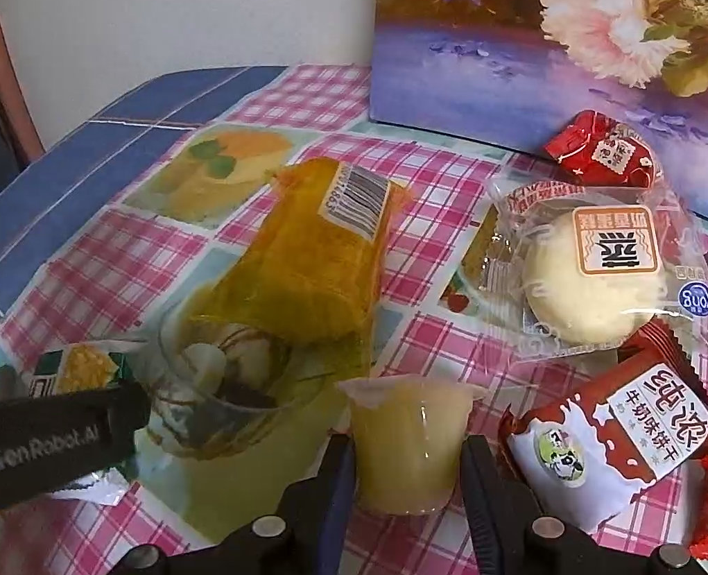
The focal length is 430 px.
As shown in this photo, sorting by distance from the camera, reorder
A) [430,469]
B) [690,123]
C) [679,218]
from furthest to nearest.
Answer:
[690,123] → [679,218] → [430,469]

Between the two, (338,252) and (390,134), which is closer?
(338,252)

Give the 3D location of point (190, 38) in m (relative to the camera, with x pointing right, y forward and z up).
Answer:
(-0.231, 0.482, 0.344)

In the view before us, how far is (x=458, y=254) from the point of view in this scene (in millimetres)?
193

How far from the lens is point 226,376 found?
0.17 meters

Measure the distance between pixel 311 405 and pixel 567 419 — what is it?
9.0 cm

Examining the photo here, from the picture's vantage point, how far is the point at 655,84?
0.578ft

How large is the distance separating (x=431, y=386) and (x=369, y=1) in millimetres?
383

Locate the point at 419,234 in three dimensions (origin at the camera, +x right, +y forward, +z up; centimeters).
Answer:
(3.2, 20.6, 2.6)

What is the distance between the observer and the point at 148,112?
0.42 meters

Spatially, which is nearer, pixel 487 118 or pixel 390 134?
pixel 487 118

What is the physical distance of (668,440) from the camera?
96mm

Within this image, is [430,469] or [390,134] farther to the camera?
[390,134]

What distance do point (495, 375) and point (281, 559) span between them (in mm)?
108

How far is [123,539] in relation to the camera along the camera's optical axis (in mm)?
123

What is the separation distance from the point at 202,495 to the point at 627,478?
14.0 centimetres

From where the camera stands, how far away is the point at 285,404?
6.07 inches

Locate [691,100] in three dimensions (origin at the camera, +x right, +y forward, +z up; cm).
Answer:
(18.2, 16.7, 11.4)

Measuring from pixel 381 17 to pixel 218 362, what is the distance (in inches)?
9.54

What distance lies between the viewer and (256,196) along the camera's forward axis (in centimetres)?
25.0

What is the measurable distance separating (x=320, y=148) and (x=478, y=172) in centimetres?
10.5

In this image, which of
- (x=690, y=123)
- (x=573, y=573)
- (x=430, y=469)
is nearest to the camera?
(x=573, y=573)

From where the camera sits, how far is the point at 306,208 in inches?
6.04
